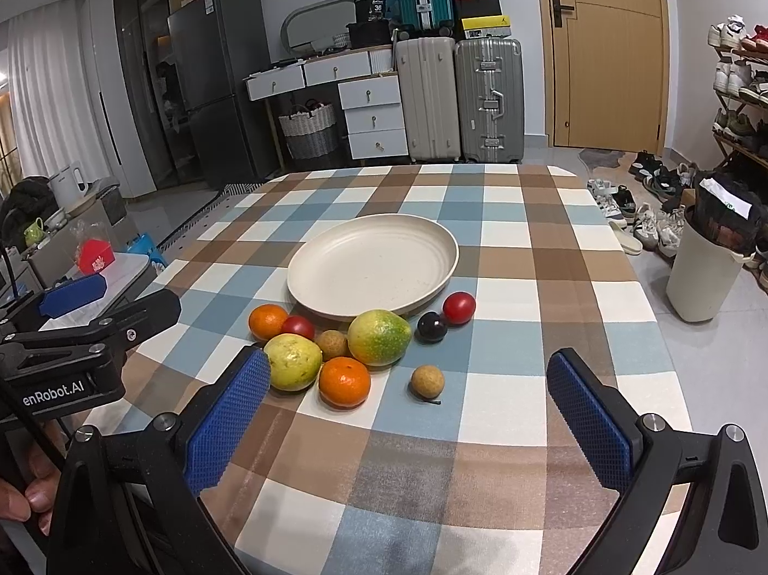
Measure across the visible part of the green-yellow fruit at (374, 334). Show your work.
True span ≈ 5.0 cm
Edges: (354, 319), (403, 356)
Apparent span = √((403 − 354)² + (356 − 319)²) = 61 px
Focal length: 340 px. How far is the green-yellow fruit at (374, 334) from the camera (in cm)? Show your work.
Depth = focal length × true span / apparent span = 340 × 5.0 / 61 = 27.9 cm
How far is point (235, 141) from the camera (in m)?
1.99
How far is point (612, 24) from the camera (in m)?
1.51
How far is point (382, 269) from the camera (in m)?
0.40
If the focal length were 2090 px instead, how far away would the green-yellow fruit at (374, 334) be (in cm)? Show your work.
Depth = focal length × true span / apparent span = 2090 × 5.0 / 61 = 171.3 cm
